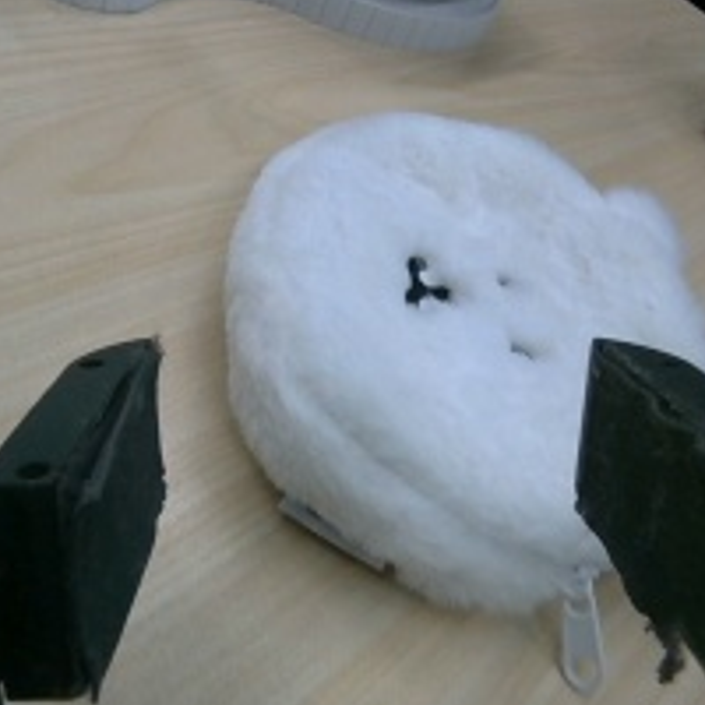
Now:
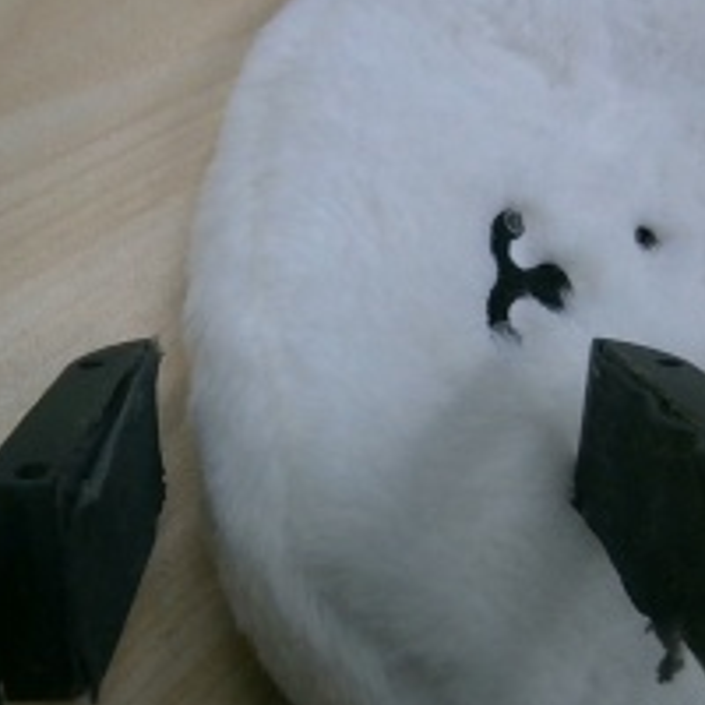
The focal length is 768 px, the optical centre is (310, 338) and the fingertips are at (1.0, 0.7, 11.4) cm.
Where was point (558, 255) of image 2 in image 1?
[449, 282]
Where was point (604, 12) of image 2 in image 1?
[473, 166]
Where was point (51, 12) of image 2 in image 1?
[144, 147]
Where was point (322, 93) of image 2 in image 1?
[311, 179]
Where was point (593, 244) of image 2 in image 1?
[471, 277]
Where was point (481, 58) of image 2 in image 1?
[401, 181]
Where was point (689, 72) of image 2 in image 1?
[525, 201]
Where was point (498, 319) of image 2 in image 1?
[413, 304]
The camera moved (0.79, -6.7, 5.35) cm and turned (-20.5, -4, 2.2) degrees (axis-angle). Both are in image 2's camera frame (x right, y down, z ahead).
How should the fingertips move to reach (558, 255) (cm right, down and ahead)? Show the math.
In image 1: (449, 282)
Lens distortion: small
Corrected for the turn = (449, 282) rotated by (20.5, 4, -2.2) degrees = (514, -26)
Parallax in y = -26 - 255 = -281 px
Pixels from centre = -26 - 338 = -364 px
Depth = (focal length * move down - pixels from centre * move ahead) / parallax = (768 * (-6.7) - (-364) * 5.35) / (-281) = (-5145.6 - (-1947.4)) / (-281) = -3198.2 / (-281) = 11.4 cm
Right of the camera = (x - centre x) * depth / focal length = (558 - 310) * 11.4 / 768 = 3.7 cm
Down from the camera = (y - centre y) * depth / focal length = (255 - 338) * 11.4 / 768 = -1.2 cm
From the fingertips = (right, down, depth) - fingertips = (3.7, -1.2, 11.4) - (1.0, 0.7, 11.4) = (2.7, -1.9, 0.0) cm
Would the fingertips close on that exact spot? no
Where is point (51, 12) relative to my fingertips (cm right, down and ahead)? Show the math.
In image 1: (144, 147)
Lens distortion: small
Corrected for the turn = (144, 147) rotated by (20.5, 4, -2.2) degrees = (162, -176)
Parallax in y = -176 - 12 = -188 px
Pixels from centre = -176 - 338 = -514 px
Depth = (focal length * move down - pixels from centre * move ahead) / parallax = (768 * (-6.7) - (-514) * 5.35) / (-188) = (-5145.6 - (-2749.9)) / (-188) = -2395.7 / (-188) = 12.7 cm
Right of the camera = (x - centre x) * depth / focal length = (51 - 310) * 12.7 / 768 = -4.3 cm
Down from the camera = (y - centre y) * depth / focal length = (12 - 338) * 12.7 / 768 = -5.4 cm
From the fingertips = (right, down, depth) - fingertips = (-4.3, -5.4, 12.7) - (1.0, 0.7, 11.4) = (-5.3, -6.1, 1.3) cm
Would the fingertips close on that exact spot? no
